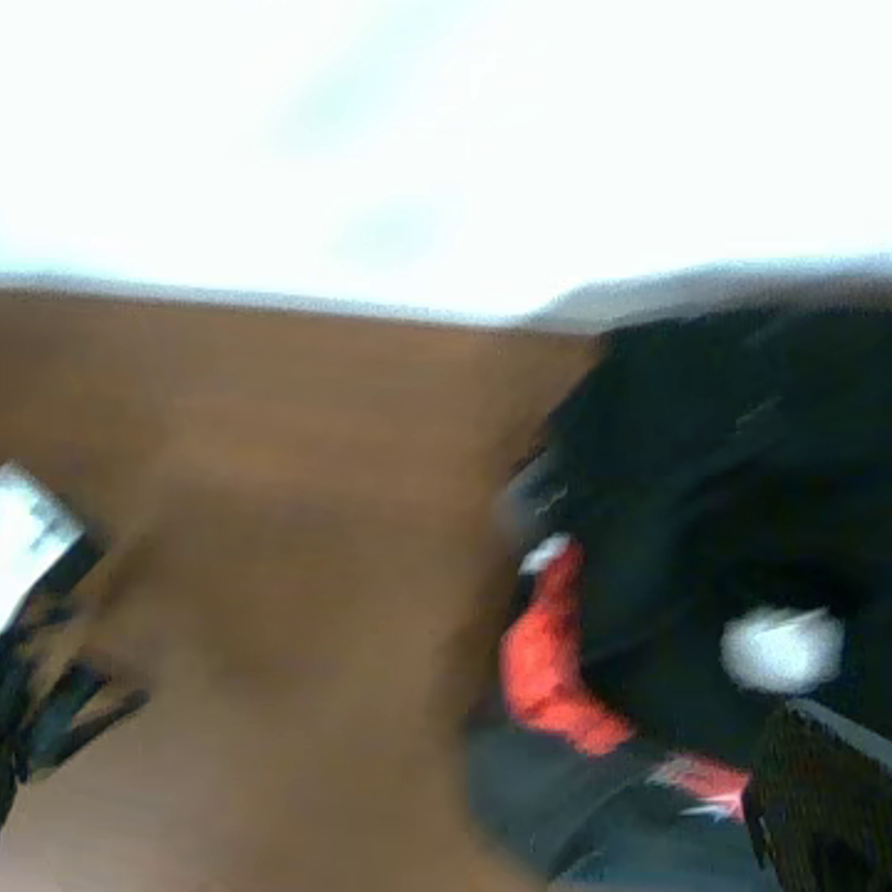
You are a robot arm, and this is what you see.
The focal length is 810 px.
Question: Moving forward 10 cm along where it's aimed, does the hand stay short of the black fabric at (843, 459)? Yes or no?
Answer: Yes

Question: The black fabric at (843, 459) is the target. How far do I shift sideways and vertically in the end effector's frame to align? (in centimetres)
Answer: Right 18.8 cm / down 7.1 cm

